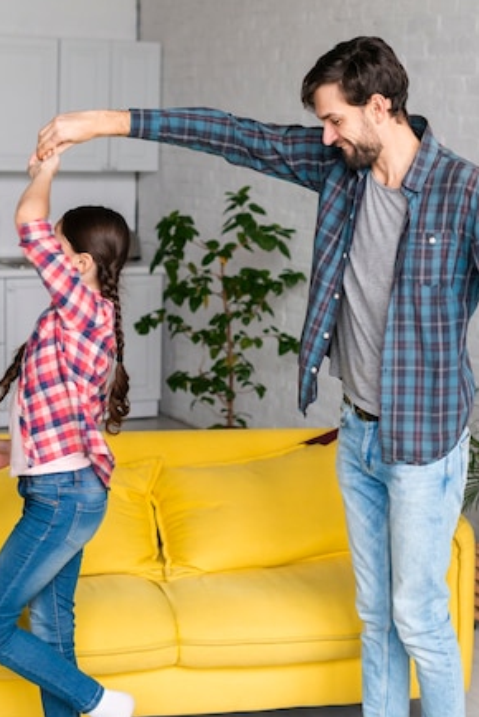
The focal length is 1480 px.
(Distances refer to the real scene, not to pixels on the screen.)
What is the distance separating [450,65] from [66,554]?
312 cm

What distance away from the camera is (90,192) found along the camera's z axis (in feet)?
25.8

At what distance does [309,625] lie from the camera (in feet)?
11.4

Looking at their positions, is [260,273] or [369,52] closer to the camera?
[369,52]

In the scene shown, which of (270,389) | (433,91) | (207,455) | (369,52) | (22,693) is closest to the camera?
(369,52)

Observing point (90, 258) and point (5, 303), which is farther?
point (5, 303)

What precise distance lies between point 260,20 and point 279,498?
11.3 feet

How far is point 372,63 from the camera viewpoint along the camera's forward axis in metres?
2.78

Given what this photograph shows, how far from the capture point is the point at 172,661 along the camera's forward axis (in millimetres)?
3414

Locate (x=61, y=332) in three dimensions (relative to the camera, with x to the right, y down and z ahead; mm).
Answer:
(-342, -49, 2861)

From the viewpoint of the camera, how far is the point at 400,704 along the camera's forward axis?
322 cm

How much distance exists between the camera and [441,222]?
2.81 meters

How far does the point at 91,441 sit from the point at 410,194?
78cm

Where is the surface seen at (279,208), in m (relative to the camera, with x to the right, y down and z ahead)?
(0.18, -0.67, 6.68)

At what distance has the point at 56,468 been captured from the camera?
290 centimetres

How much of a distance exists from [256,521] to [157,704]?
0.57m

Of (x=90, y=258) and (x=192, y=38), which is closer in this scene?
(x=90, y=258)

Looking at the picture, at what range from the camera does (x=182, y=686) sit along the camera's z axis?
344cm

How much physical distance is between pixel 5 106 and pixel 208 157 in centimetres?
102

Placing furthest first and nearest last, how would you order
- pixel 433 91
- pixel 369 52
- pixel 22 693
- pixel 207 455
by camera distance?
pixel 433 91, pixel 207 455, pixel 22 693, pixel 369 52

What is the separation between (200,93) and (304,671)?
427 centimetres

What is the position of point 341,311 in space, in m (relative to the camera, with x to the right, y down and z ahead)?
(0.21, -0.10, 3.01)

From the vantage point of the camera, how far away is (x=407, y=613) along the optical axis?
303 centimetres
